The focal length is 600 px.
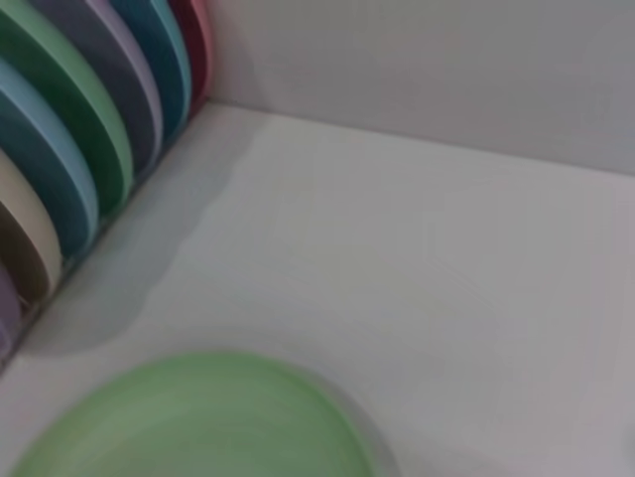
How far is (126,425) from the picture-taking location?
35.9 centimetres

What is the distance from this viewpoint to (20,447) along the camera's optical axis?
0.360 m

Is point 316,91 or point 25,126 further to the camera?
point 316,91

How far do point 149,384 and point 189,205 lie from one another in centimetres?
14.2

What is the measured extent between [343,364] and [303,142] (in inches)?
7.20

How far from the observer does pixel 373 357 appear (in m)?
0.368

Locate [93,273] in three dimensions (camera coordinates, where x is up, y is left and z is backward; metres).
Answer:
(-0.024, 0.162, -0.426)

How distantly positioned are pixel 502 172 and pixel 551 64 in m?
0.090

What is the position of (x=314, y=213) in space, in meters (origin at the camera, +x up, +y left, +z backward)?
(0.019, 0.008, -0.435)

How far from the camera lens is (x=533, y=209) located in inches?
16.17

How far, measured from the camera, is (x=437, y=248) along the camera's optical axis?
0.407m

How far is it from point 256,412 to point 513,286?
17.7 cm

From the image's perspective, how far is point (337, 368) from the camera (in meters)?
0.366

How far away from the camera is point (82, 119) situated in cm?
34.1

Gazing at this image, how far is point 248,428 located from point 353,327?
0.289 feet

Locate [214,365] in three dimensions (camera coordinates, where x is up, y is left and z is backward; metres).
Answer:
(-0.077, 0.067, -0.370)

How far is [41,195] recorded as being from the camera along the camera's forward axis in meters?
0.345

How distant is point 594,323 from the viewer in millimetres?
358

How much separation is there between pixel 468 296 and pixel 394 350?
0.060 metres
